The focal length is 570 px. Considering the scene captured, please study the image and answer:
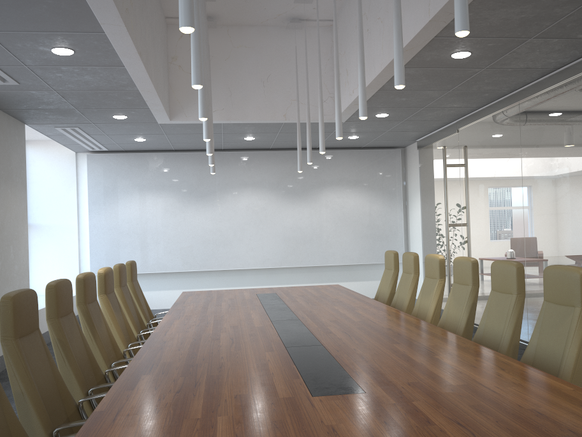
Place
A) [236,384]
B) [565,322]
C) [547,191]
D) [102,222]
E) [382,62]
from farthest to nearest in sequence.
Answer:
[102,222] > [547,191] > [382,62] > [565,322] > [236,384]

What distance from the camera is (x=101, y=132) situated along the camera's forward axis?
31.6 ft

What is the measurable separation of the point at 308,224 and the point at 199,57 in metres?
8.58

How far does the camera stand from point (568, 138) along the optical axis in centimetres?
653

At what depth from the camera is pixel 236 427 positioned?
2.32m

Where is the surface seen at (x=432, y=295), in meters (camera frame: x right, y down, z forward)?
(1.50, 0.82, 5.95)

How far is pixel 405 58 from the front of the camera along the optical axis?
19.6 feet

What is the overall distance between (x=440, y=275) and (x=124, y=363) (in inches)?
129

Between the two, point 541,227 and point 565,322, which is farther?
point 541,227

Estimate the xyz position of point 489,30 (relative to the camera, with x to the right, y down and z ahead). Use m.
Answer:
(1.84, -1.74, 5.24)

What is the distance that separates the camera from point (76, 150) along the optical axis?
37.5 feet

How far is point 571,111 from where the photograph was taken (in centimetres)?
646

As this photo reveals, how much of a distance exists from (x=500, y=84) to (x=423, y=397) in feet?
18.6

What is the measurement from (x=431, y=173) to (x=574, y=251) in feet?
15.1

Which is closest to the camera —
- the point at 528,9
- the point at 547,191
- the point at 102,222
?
the point at 528,9

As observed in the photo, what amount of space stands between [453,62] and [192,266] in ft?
23.8

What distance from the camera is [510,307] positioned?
4.37m

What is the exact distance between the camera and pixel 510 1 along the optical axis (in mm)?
4588

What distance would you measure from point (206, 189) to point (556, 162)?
278 inches

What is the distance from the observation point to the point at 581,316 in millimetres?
3550

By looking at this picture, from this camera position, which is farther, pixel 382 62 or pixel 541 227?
pixel 541 227

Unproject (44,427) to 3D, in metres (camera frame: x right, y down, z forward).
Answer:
(-1.33, 1.13, 3.07)

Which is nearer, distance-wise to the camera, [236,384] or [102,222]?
[236,384]
